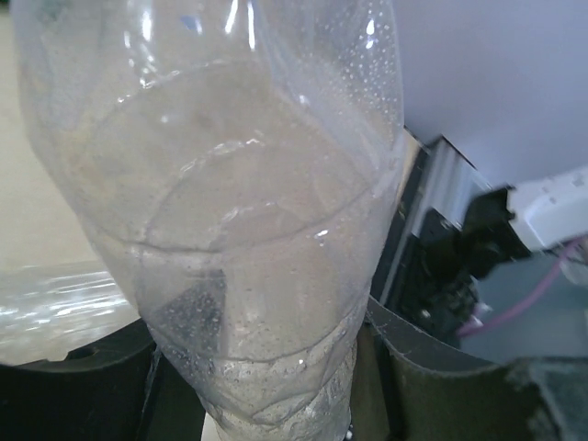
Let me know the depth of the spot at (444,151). 0.68 meters.
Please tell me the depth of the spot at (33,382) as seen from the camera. 0.04 meters.
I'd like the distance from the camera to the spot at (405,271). 0.49 meters.
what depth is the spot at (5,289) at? 0.27 meters.
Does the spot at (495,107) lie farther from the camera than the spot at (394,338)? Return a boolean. True
